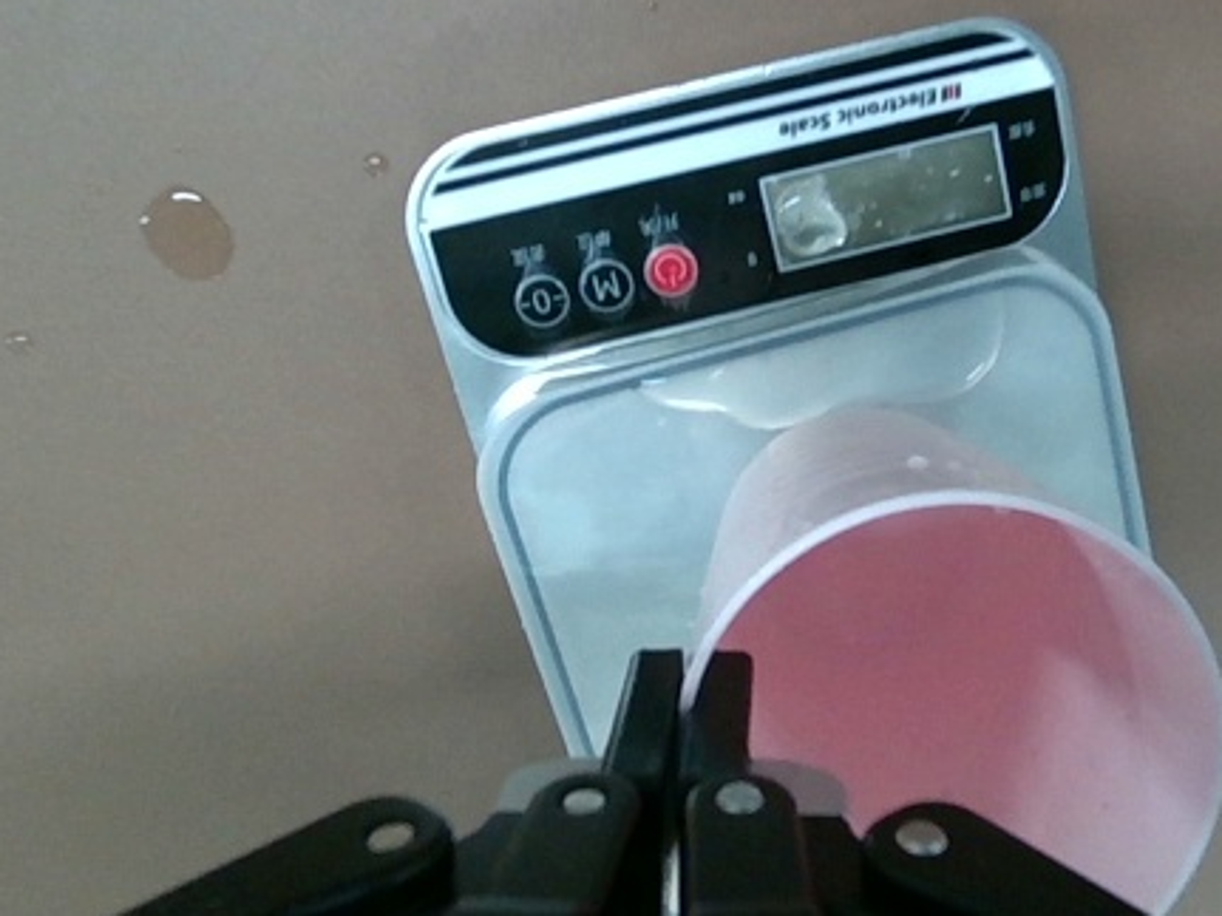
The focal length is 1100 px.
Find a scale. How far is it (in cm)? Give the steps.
Pixel: (670, 276)
Edge pixels: (478, 458), (1096, 289)
Size in pixels = sqrt((1096 - 478)^2 + (458 - 289)^2) = 641 px
Real size: about 14.3 cm
Depth = focal length * real size / size in pixels = 1100 * 14.3 / 641 = 24.5 cm
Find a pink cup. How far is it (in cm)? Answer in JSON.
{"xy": [959, 645], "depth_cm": 21.6}
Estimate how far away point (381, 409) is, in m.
0.27
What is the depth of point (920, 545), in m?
0.23
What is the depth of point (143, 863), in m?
0.29
